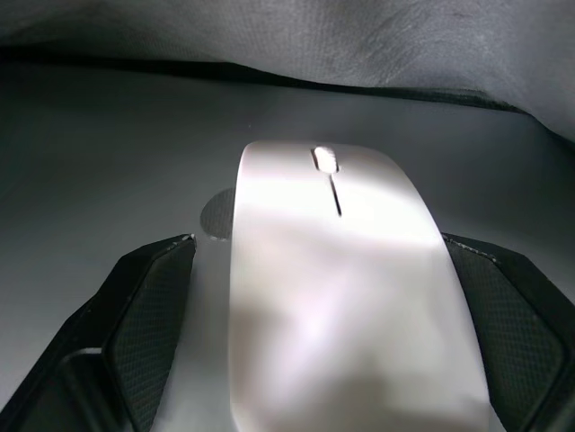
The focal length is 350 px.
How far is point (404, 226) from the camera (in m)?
0.09
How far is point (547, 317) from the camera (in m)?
0.06
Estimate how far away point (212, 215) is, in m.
0.12
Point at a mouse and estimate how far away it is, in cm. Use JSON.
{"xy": [352, 337], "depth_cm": 7.3}
